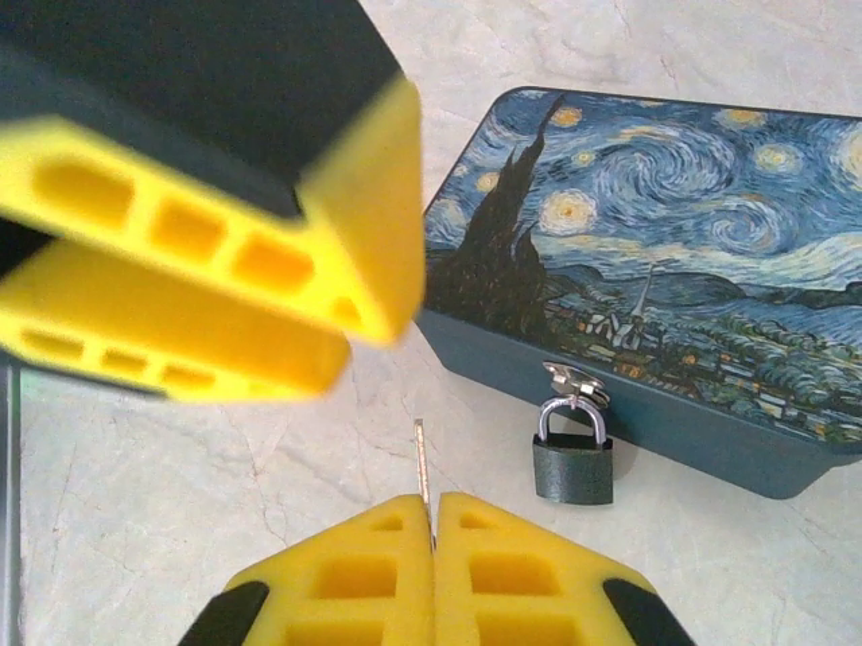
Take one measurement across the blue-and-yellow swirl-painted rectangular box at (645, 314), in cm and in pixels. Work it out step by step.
Real size ~ 14.5 cm
Endpoints: (634, 443), (666, 100)
Apparent size = sqrt((666 - 634)**2 + (443 - 100)**2) = 344 px
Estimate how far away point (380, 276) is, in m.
0.076
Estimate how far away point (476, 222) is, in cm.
22.2
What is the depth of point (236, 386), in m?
0.105
